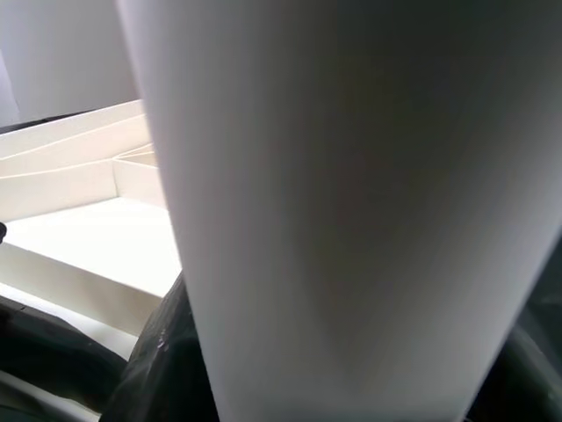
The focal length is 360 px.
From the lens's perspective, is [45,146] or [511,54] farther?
[45,146]

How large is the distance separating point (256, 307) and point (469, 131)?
0.039m

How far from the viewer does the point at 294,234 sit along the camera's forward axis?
5.0cm

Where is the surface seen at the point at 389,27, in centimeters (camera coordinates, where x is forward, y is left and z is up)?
(3.8, -1.1, 1.9)

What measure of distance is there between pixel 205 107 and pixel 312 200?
1.8 centimetres

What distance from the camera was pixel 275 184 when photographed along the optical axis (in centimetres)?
4.8

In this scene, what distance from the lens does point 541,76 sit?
4.0cm

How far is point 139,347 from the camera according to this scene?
60mm

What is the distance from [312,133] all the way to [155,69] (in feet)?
0.075

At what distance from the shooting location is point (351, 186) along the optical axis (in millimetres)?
47

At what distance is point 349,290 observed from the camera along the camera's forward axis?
0.174ft

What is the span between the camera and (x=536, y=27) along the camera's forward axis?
0.121 feet

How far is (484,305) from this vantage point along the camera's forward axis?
0.056 meters

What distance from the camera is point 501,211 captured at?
0.049 meters

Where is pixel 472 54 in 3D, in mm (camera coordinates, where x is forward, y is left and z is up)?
(39, -21, 17)

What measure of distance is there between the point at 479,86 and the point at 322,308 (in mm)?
36

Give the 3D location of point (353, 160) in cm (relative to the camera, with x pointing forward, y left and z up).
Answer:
(4.5, -0.9, 0.6)
